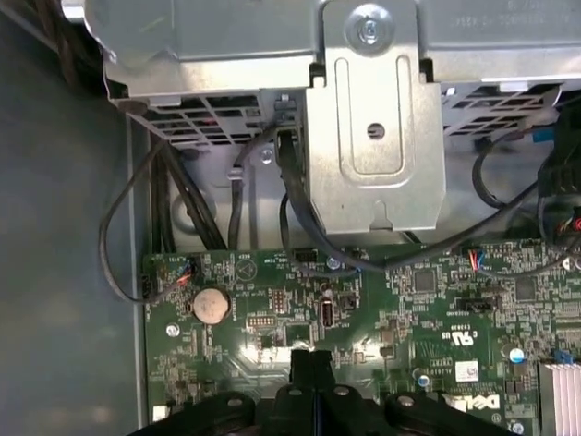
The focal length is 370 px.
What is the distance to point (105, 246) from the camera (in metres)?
0.17

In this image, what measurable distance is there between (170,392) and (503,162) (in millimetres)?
243

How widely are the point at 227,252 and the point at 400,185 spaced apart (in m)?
0.12

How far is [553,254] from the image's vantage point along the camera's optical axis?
0.21 metres

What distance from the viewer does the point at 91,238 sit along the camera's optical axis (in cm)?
16.3

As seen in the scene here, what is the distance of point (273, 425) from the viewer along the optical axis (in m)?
0.09

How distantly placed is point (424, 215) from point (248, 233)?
12.1cm

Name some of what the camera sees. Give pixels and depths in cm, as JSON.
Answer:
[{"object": "metal drive cage", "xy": [376, 117], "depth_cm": 13.1}, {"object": "round coin battery", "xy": [211, 305], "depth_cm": 20.4}]

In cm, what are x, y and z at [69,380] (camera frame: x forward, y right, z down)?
(14.1, -8.7, 6.4)

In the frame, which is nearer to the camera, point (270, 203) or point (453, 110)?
point (453, 110)

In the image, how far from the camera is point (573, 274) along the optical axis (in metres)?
0.21

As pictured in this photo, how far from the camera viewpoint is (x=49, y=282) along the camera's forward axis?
0.427ft

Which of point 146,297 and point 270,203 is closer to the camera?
point 146,297

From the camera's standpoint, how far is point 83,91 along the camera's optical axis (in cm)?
15.3

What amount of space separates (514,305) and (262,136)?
0.17 metres

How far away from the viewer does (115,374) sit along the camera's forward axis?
0.591 ft

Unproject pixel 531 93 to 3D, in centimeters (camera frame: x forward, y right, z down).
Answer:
(15.1, 9.9, -5.1)

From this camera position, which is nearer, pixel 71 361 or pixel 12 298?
pixel 12 298
